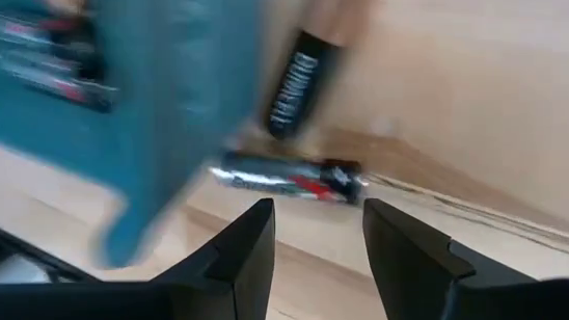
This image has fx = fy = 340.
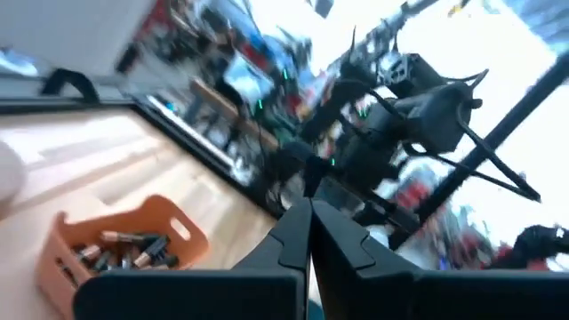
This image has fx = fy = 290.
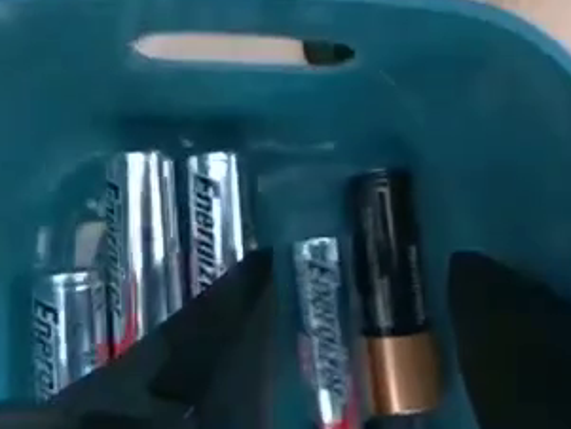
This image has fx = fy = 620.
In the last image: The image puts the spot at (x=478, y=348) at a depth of 0.092 m.
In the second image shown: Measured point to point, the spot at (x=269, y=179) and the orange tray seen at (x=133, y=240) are 0.432 m apart.
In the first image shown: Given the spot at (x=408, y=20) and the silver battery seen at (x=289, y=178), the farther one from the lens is the silver battery seen at (x=289, y=178).
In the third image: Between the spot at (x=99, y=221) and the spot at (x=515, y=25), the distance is 0.085 m.
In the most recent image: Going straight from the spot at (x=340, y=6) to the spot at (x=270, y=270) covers 0.041 m.
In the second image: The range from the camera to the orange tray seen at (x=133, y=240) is 0.324 m.
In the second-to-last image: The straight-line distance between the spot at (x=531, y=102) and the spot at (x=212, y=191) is 0.789 m.
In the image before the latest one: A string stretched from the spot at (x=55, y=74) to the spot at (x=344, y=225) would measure 0.657 m.
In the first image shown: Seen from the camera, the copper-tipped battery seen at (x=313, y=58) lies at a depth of 0.096 m.
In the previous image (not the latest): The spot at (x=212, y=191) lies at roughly 0.619 m from the camera.
